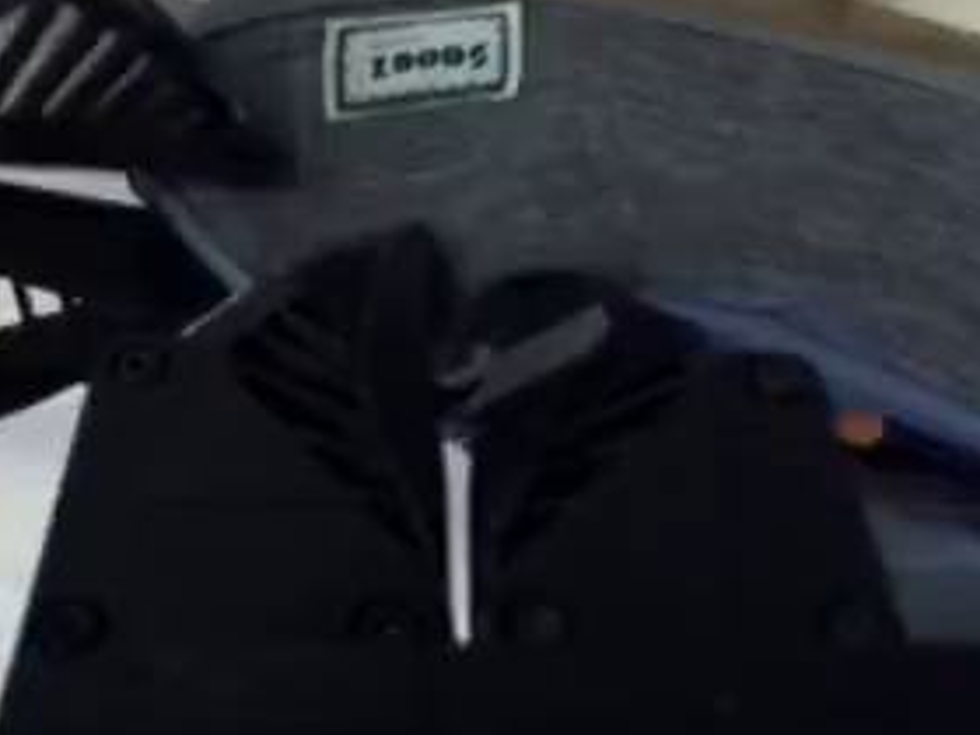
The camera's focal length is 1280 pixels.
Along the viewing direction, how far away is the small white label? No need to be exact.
23 cm
